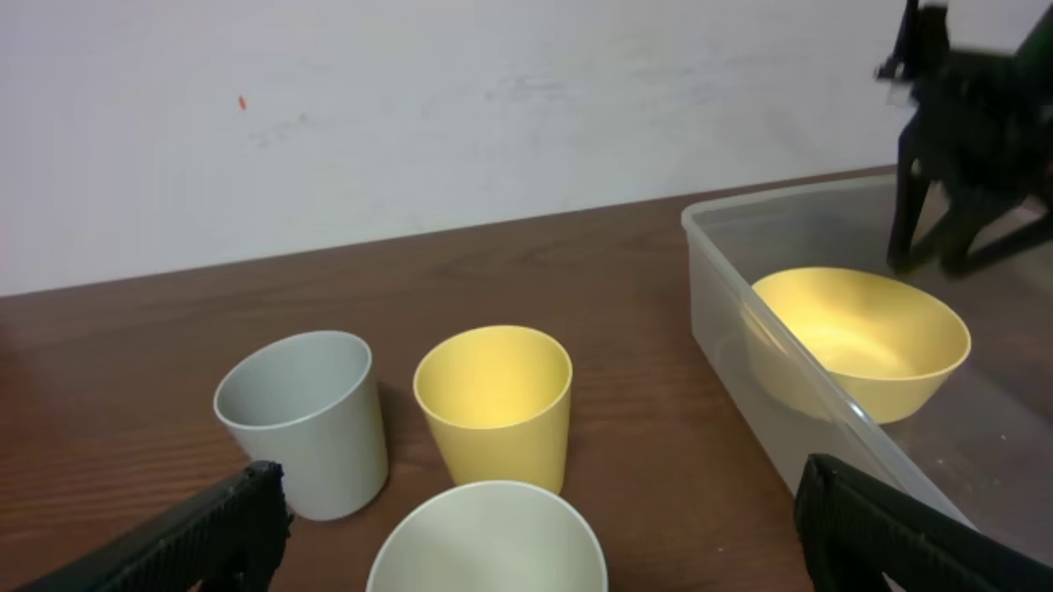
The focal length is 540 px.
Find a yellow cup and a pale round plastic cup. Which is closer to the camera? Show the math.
Yellow cup: pixel (491, 380), depth ≈ 30.0 cm
Pale round plastic cup: pixel (496, 536), depth ≈ 21.2 cm
Comparison: 21.2 < 30.0
Closer: pale round plastic cup
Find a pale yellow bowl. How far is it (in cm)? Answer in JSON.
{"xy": [886, 337], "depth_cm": 34.3}
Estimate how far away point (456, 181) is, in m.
0.566
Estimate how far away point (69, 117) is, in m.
0.492
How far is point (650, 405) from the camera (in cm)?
34.4
